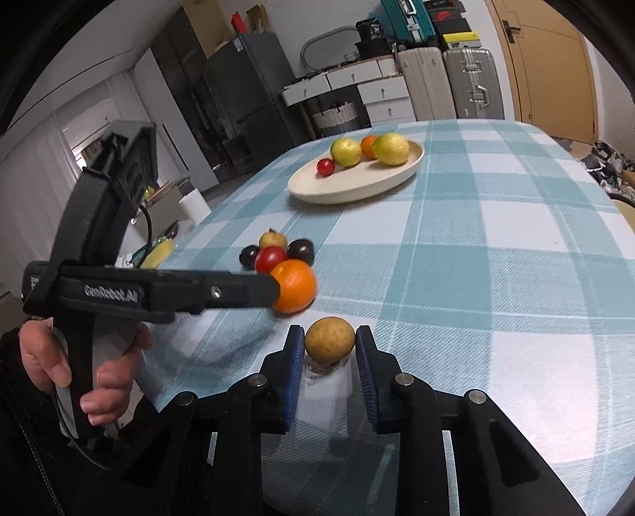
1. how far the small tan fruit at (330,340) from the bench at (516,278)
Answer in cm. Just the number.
13.3
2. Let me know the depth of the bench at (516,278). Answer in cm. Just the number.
13.2
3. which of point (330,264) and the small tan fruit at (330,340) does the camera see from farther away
point (330,264)
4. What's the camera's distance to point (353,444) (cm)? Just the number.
10.1
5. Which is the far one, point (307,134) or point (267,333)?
point (307,134)
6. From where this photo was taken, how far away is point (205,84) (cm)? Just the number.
171.3
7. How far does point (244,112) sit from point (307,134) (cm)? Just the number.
65.0
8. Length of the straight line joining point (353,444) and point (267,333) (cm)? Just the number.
10.5
